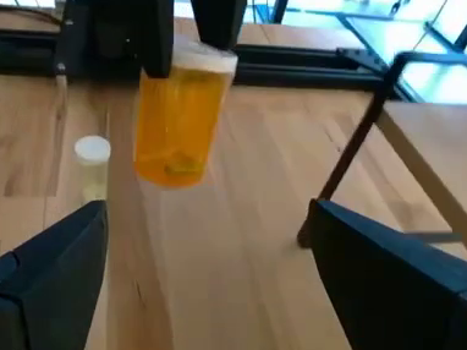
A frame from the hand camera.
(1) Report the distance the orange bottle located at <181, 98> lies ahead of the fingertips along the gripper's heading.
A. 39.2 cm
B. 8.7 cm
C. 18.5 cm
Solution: B.
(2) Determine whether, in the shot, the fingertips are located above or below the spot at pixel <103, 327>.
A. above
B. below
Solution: A.
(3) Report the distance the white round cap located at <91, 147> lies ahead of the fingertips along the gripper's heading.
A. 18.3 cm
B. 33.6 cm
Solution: A.
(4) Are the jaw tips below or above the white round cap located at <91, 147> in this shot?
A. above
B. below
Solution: B.
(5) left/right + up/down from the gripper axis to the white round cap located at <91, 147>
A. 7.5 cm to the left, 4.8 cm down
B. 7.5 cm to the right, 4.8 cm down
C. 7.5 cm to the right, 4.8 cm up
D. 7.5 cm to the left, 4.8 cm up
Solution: A.
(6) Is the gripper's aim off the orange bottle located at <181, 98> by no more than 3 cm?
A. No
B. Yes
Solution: B.
